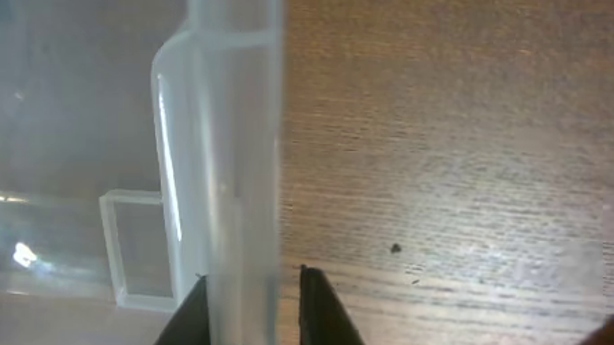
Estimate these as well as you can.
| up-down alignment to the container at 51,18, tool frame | 36 mm up. |
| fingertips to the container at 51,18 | 156 mm. |
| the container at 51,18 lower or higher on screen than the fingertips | Higher. |
